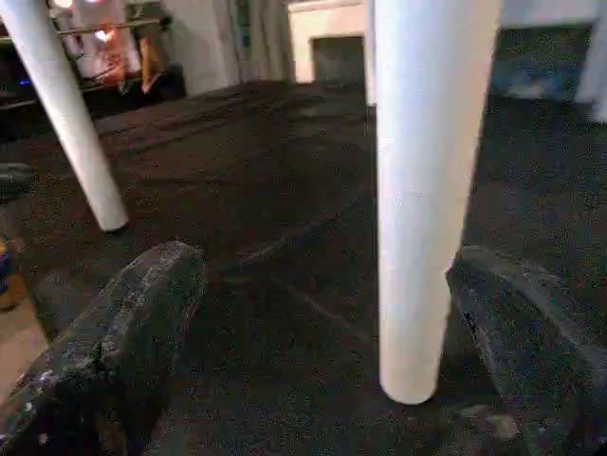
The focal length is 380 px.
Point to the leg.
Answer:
(427, 190)

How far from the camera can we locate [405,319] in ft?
0.452

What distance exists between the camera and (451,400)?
16.4 cm

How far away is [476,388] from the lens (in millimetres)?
168
